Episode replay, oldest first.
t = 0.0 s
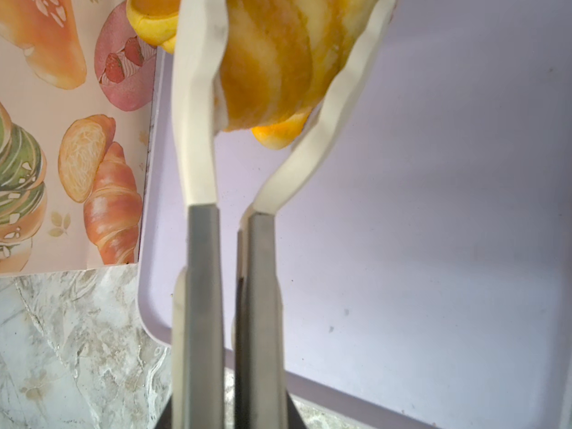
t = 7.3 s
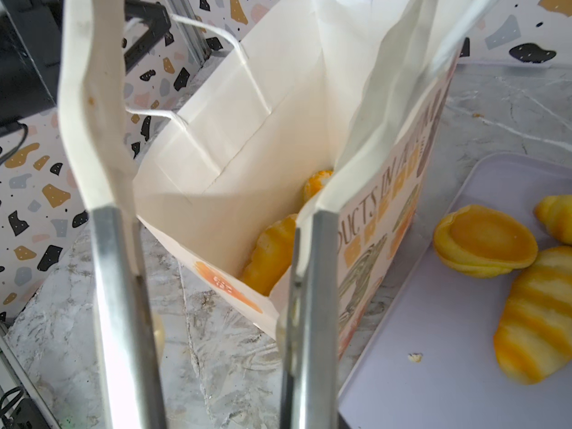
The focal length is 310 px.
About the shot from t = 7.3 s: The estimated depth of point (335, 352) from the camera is 6.3 cm.
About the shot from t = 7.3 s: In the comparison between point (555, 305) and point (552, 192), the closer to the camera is point (555, 305).
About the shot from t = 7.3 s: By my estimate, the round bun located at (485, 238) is 33.9 cm from the camera.
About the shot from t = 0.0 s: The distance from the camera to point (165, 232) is 24.9 cm.
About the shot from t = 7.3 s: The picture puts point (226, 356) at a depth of 38.0 cm.
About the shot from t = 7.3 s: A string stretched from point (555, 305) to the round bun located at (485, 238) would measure 7.1 cm.
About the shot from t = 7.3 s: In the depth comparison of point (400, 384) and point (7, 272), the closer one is point (400, 384).
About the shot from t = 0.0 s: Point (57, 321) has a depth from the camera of 28.9 cm.
